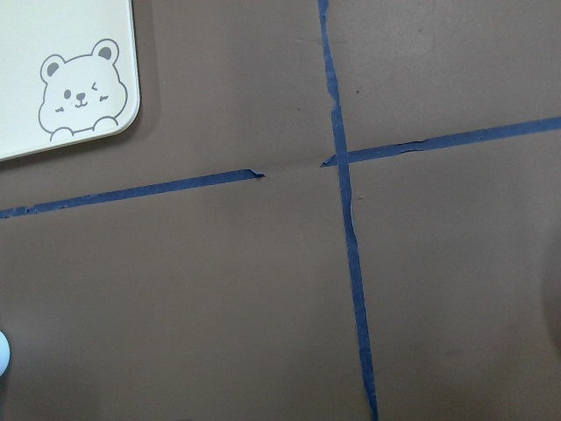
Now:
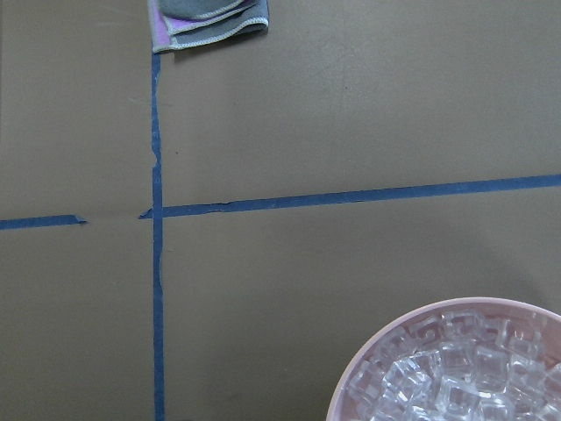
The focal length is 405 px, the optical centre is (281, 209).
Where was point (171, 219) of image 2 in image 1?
[358, 164]
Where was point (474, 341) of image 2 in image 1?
out of view
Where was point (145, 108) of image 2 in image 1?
[315, 48]
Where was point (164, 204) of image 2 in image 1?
[348, 149]
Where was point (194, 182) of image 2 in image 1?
[381, 122]
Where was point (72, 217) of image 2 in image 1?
[248, 172]
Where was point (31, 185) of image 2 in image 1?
[199, 143]
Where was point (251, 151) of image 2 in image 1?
[446, 80]
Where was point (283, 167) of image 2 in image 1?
[488, 94]
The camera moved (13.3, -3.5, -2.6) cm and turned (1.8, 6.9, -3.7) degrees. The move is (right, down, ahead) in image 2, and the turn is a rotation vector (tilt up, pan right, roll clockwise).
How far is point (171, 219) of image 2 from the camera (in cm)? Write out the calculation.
Same point in image 1: (358, 164)
Lens distortion: small
With the camera's turn undone = (358, 164) rotated by (-1.8, -6.9, 3.7) degrees = (311, 181)
Disparity in x = 311 - 171 = 140 px
Pixels from centre = 311 - 281 = 30 px
Depth = (focal length * move right - pixels from centre * move ahead) / disparity = (405 * 13.3 - 30 * (-2.6)) / 140 = (5386.5 - (-78)) / 140 = 5464.5 / 140 = 39.0 cm
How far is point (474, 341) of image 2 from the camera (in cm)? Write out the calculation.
Same point in image 1: out of view, so can't triangulate
Depth by eye ~ 29.4 cm
